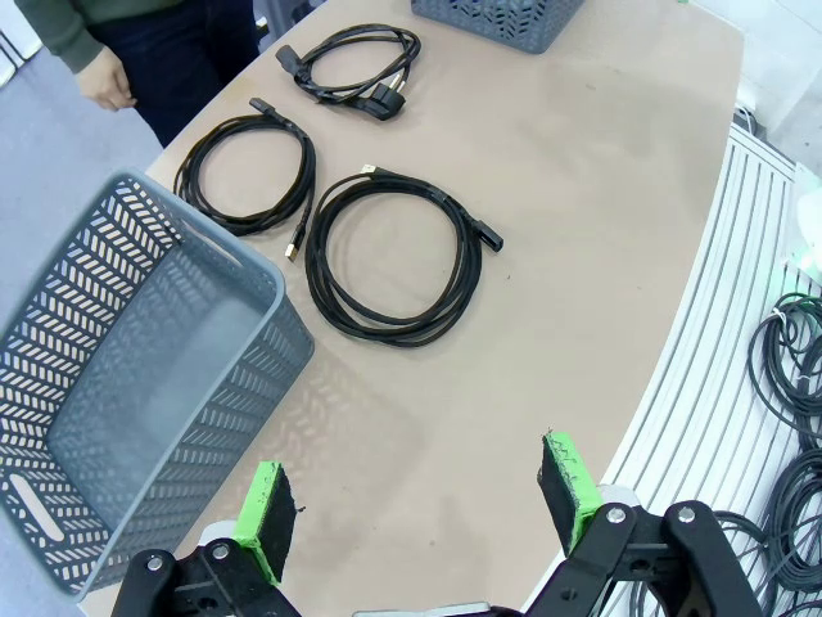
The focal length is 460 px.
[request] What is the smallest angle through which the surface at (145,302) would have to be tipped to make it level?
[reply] 2°
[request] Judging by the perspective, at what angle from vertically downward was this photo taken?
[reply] 19°
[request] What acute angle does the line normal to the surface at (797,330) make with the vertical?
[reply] 13°
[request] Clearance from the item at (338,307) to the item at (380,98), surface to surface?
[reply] 6.6 cm
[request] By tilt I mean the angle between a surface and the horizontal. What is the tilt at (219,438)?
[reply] 90°
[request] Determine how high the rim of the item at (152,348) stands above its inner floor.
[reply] 11.9 cm
